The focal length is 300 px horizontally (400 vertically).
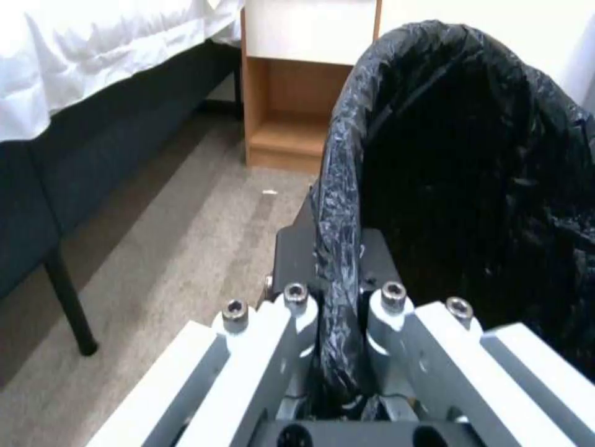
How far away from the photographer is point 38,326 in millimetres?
590

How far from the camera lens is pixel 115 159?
55.3cm

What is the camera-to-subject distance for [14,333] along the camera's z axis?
57.7 centimetres

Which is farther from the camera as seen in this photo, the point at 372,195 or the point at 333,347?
the point at 372,195

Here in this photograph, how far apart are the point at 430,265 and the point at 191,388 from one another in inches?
7.96

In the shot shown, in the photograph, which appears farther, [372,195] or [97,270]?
[97,270]

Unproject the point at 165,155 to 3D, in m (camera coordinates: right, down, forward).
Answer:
(-0.470, -0.180, 1.087)

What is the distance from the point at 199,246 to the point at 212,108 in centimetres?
78.0

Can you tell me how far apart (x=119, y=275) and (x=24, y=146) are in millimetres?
357

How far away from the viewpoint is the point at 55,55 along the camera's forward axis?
35.1cm

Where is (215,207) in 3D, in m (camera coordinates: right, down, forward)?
(-0.233, -0.034, 0.886)

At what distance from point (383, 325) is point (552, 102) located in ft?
0.56

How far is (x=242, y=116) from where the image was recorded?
4.449 ft

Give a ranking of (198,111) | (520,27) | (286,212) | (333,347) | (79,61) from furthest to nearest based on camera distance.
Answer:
(198,111) > (520,27) > (286,212) > (79,61) > (333,347)

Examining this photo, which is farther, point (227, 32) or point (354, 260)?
point (227, 32)

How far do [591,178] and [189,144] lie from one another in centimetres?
116.0

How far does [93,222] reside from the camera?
80.9cm

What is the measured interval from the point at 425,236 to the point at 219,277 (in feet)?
1.82

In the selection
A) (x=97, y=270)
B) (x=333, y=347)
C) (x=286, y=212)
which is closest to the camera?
(x=333, y=347)

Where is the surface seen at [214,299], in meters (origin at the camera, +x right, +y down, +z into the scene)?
(-0.176, 0.125, 0.658)

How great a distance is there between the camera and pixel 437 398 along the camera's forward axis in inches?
2.88

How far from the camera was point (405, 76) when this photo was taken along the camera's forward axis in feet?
0.51

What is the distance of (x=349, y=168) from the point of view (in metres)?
0.11
